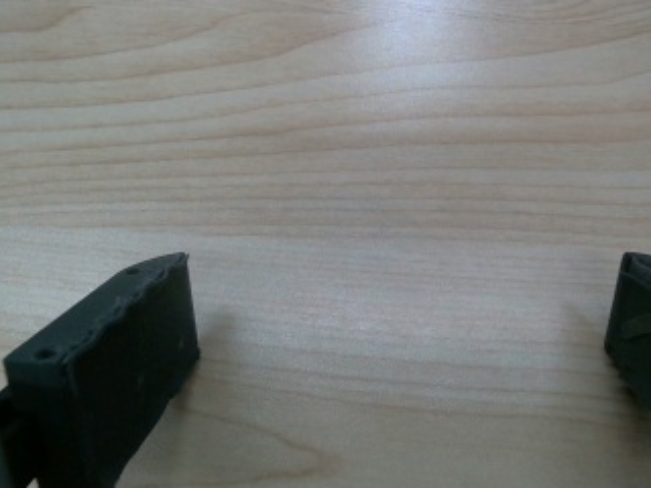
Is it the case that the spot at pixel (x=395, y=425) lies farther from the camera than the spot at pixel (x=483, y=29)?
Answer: No.
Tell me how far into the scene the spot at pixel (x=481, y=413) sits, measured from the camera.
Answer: It's 89 millimeters away.
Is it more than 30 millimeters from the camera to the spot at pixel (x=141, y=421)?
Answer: Yes.
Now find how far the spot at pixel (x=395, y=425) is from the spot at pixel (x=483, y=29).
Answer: That's roughly 123 millimeters.
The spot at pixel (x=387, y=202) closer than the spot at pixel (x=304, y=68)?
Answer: Yes.
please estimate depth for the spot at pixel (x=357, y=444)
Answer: It's about 88 millimeters away.
